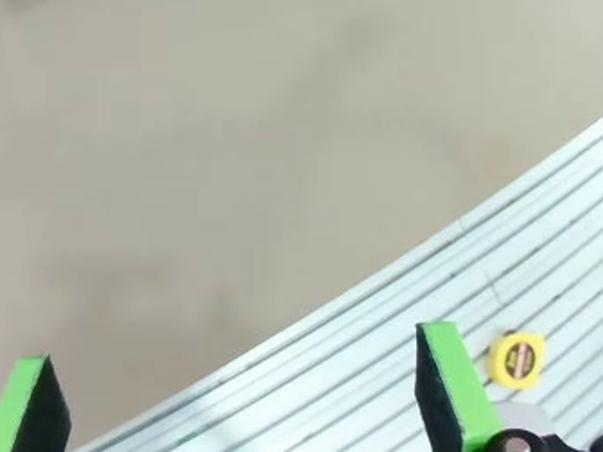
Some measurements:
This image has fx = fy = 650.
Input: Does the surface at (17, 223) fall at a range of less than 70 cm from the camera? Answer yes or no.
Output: Yes.
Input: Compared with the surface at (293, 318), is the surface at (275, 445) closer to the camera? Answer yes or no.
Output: No.
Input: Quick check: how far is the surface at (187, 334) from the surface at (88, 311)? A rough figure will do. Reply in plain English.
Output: approx 7 cm
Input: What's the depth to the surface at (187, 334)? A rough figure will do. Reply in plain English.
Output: Estimated at 46 cm.
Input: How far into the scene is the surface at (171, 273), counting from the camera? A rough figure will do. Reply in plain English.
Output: Roughly 46 cm from the viewpoint.
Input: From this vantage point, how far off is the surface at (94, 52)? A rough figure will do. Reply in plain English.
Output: Roughly 45 cm.
